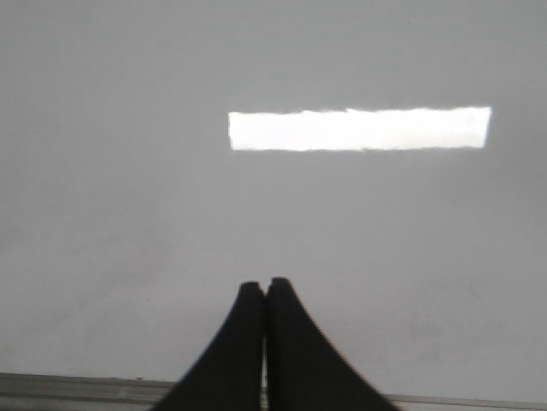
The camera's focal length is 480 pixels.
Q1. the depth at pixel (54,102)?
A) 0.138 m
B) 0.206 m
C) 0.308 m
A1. C) 0.308 m

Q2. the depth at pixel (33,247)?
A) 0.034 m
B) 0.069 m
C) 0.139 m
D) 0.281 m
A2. D) 0.281 m

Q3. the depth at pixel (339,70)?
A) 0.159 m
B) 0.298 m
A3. B) 0.298 m

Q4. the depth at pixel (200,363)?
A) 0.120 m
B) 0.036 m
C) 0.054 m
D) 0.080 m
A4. D) 0.080 m

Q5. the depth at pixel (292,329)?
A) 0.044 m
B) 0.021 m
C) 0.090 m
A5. C) 0.090 m

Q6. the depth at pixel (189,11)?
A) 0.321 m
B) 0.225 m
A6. A) 0.321 m

